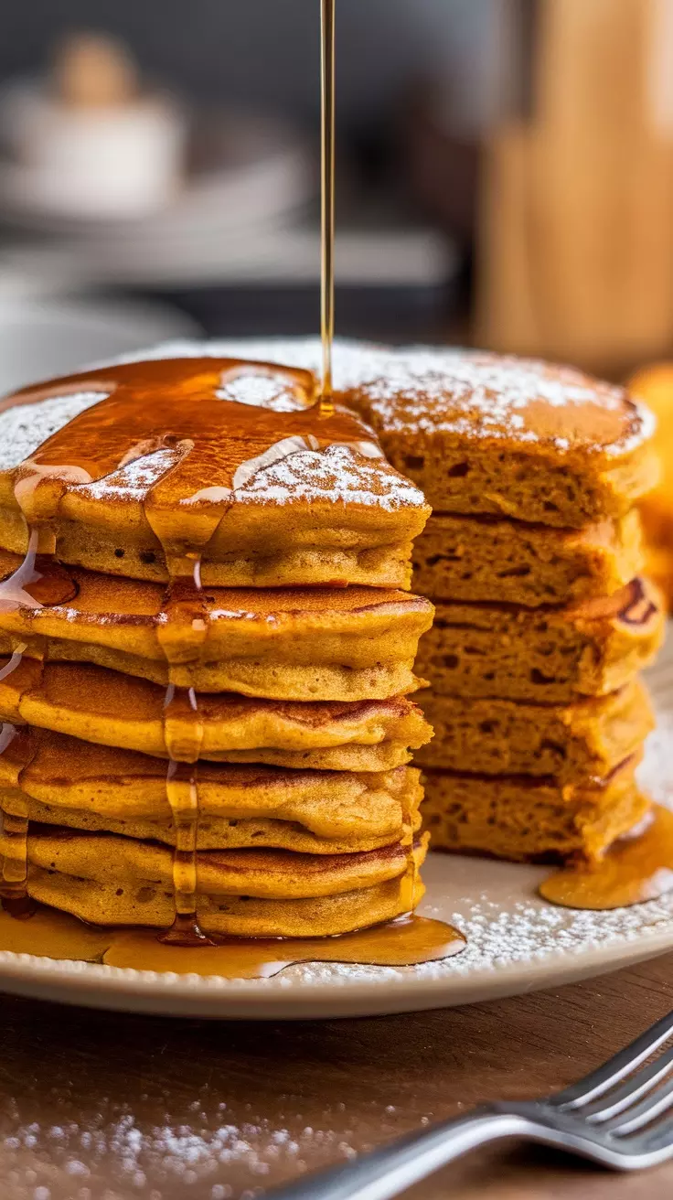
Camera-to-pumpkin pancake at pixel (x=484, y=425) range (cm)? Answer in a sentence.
From where the picture was taken, the pumpkin pancake at pixel (x=484, y=425) is about 36.6 centimetres away.
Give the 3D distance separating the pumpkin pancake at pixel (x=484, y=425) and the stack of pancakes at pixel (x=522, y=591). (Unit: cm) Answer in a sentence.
In the real scene, the pumpkin pancake at pixel (x=484, y=425) and the stack of pancakes at pixel (x=522, y=591) are separated by 2.9 centimetres, point to point.
